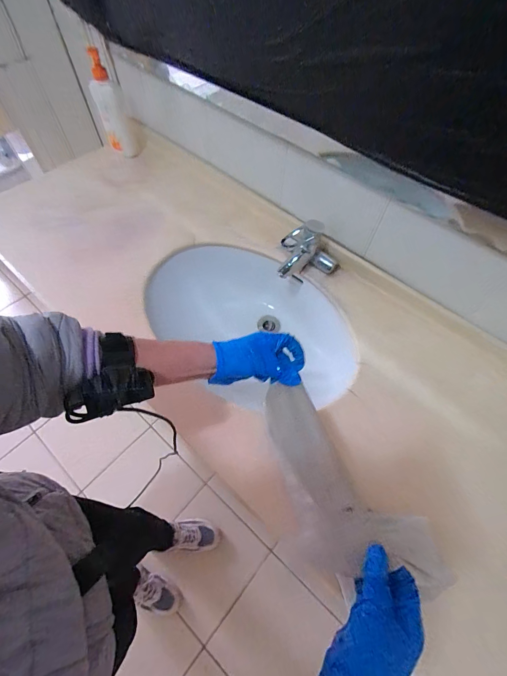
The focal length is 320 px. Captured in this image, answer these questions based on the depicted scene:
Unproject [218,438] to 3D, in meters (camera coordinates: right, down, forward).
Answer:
(-0.063, 0.180, 0.566)

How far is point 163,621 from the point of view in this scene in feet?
3.442

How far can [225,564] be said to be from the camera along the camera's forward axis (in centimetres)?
113.6

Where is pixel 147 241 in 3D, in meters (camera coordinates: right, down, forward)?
(-0.271, -0.247, 0.809)

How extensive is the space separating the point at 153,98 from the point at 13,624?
1.042m

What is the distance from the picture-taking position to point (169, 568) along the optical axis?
43.50 inches

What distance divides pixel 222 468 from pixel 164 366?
0.823ft

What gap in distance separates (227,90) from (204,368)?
0.633 m

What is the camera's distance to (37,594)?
0.746 ft

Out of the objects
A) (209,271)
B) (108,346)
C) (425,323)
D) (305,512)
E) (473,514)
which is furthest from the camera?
(209,271)

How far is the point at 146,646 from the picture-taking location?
101.2 cm

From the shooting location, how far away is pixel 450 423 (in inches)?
22.98

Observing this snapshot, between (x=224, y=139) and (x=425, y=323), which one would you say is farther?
(x=224, y=139)

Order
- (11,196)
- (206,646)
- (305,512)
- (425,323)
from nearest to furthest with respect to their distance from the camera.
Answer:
(305,512) → (425,323) → (11,196) → (206,646)

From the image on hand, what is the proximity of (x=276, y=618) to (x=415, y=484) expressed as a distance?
822mm

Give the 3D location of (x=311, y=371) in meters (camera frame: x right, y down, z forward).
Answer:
(0.139, 0.081, 0.762)

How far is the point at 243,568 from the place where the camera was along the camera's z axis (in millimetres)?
1125

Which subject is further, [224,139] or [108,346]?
[224,139]

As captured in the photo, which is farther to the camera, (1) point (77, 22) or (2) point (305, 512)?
(1) point (77, 22)

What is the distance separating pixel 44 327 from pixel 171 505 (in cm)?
112.1

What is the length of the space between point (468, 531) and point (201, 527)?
0.898 meters

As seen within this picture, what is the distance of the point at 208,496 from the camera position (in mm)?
1234

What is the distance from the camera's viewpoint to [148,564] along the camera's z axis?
105.9cm
